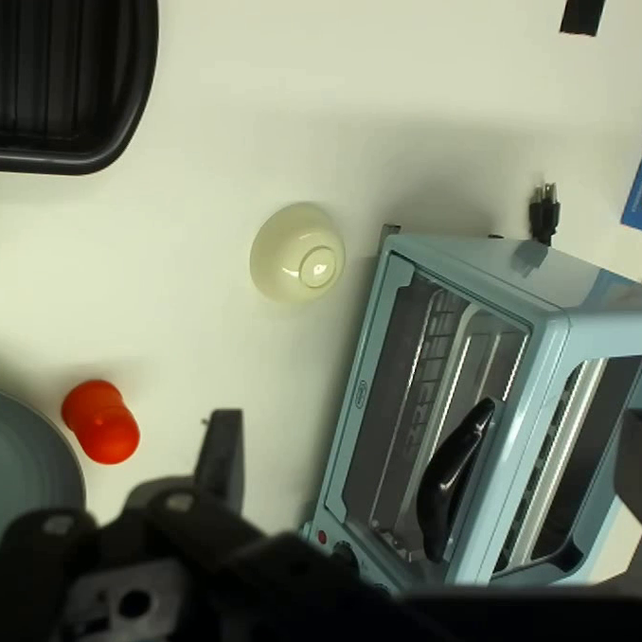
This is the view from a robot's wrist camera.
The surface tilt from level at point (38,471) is 33 degrees.
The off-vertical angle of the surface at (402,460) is 16 degrees.
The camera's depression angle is 48 degrees.
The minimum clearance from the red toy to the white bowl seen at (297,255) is 13.2 centimeters.
